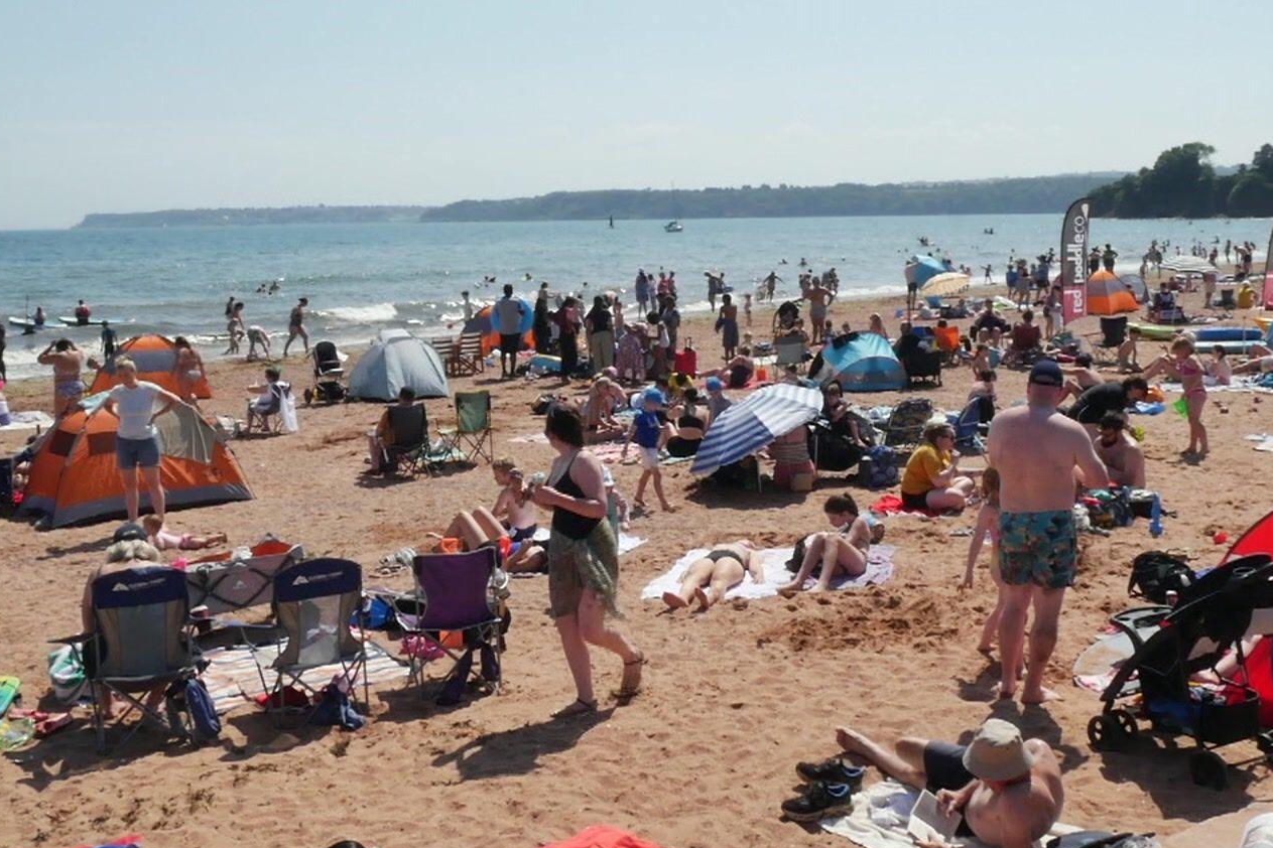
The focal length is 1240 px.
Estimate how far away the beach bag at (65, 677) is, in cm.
651.6
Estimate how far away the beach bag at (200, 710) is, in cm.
593.0
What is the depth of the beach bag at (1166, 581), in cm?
572.7
